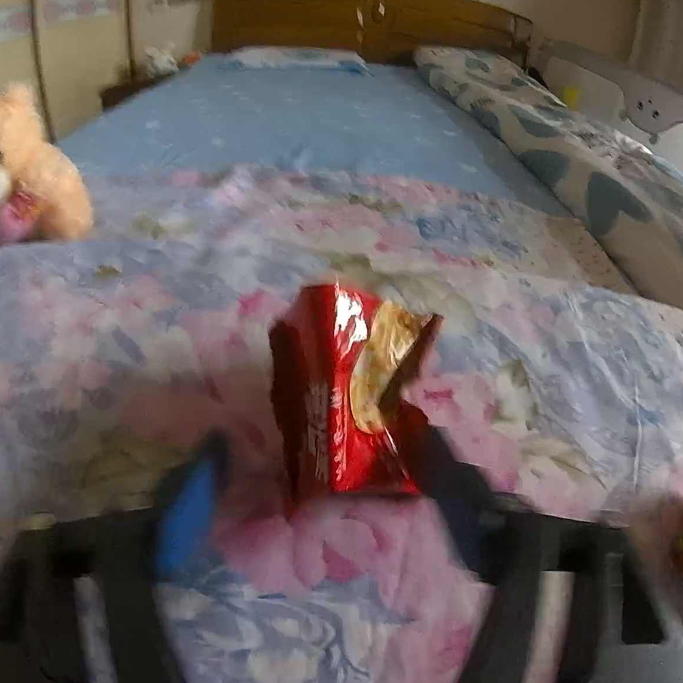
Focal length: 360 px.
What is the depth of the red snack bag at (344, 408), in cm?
9.9
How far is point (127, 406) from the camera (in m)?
0.14
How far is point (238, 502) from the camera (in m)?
0.12
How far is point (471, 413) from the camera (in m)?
0.15
